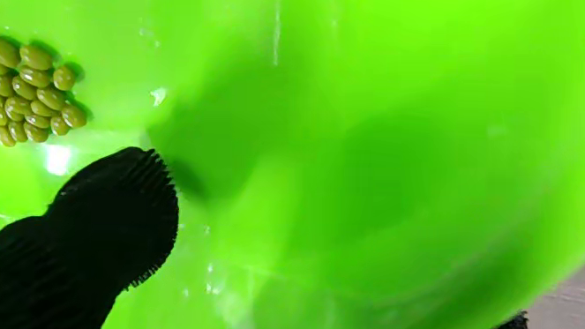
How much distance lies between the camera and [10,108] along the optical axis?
0.335 ft

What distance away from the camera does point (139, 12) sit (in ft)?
0.298

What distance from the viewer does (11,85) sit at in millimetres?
100

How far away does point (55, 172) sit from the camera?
4.58 inches

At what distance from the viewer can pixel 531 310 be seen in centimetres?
16.6

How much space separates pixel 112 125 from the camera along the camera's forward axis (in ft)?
0.353

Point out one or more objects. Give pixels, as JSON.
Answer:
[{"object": "bowl", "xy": [366, 87]}]
